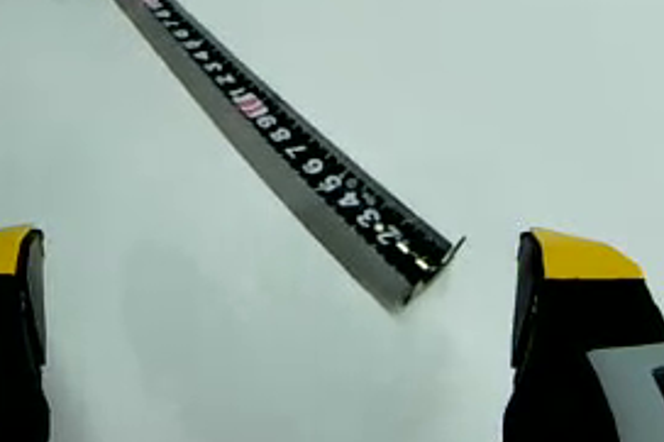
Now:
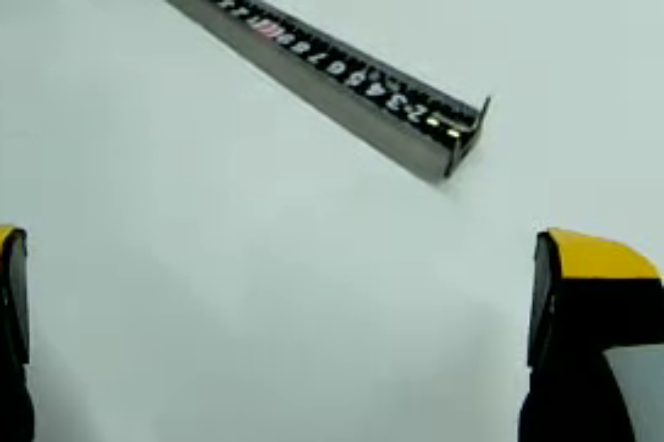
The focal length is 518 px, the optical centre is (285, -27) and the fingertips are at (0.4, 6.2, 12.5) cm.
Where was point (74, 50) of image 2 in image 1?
[54, 84]
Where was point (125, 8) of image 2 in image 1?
[113, 42]
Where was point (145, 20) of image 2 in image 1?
[129, 65]
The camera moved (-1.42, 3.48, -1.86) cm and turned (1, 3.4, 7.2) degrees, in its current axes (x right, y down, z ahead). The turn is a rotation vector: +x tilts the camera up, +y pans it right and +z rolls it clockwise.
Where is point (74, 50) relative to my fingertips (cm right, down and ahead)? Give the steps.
In image 1: (54, 84)
Lens distortion: too large to triangulate
Estimated depth ≈ 25.1 cm
Right of the camera ≈ -10.9 cm
Down from the camera ≈ 4.0 cm
From the fingertips = (right, down, depth) - fingertips = (-10.9, 4.0, 25.1) - (0.4, 6.2, 12.5) = (-11.3, -2.2, 12.6) cm
Is that point where the fingertips would close? no
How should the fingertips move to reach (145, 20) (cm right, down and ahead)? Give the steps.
In image 1: (129, 65)
Lens distortion: small
With the camera's turn undone = (129, 65) rotated by (-1, -3.4, -7.2) degrees = (108, 97)
Disparity in y = 97 - 20 = 77 px
Pixels from centre = 97 - (-27) = 124 px
Depth = (focal length · move down - pixels from centre · move ahead) / disparity = (518 · 3.48 - 124 · (-1.86)) / 77 = (1802.64 - (-230.64)) / 77 = 2033.28 / 77 = 26.4 cm
Right of the camera ≈ -7.3 cm
Down from the camera ≈ 2.5 cm
From the fingertips = (right, down, depth) - fingertips = (-7.3, 2.5, 26.4) - (0.4, 6.2, 12.5) = (-7.7, -3.7, 13.9) cm
Is that point where the fingertips would close? no
